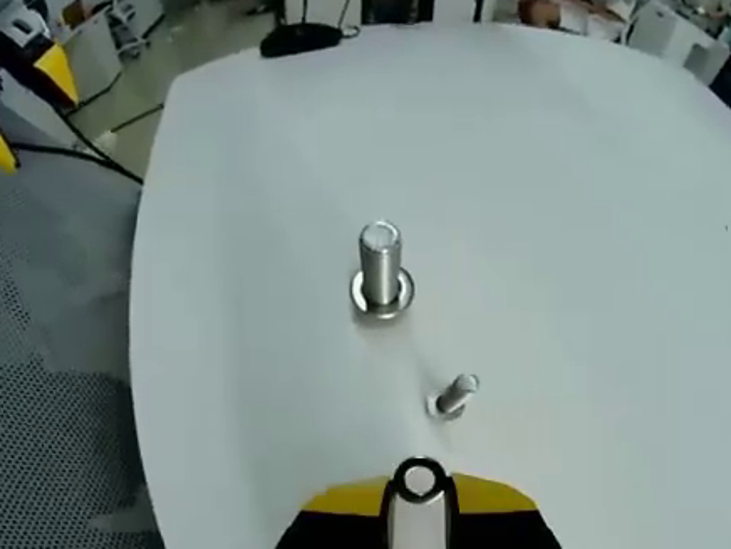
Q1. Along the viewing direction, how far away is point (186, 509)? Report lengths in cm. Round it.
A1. 16 cm

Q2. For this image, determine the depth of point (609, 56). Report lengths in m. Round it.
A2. 0.47 m

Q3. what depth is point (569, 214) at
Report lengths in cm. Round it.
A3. 25 cm

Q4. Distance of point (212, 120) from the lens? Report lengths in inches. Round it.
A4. 13 in

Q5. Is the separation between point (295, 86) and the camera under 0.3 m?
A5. No

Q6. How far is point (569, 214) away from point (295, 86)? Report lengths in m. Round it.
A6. 0.31 m

